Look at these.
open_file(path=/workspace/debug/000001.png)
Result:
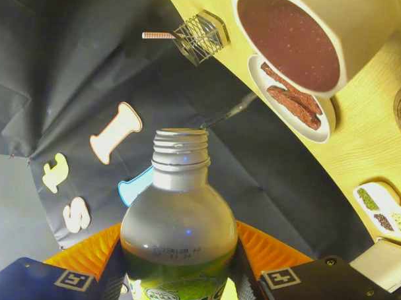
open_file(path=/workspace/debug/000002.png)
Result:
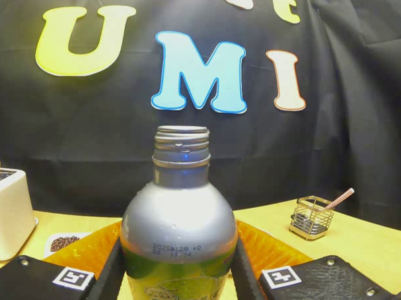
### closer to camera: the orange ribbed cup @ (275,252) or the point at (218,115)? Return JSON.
{"estimate": "orange ribbed cup @ (275,252)"}

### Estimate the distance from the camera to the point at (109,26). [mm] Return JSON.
{"estimate_mm": 507}

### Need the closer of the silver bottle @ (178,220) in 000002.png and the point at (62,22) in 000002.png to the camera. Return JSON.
{"estimate": "silver bottle @ (178,220) in 000002.png"}

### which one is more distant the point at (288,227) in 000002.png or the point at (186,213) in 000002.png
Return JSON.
{"estimate": "point at (288,227) in 000002.png"}

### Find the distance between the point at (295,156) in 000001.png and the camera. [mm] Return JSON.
{"estimate_mm": 550}

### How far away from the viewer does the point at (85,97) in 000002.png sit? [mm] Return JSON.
{"estimate_mm": 504}

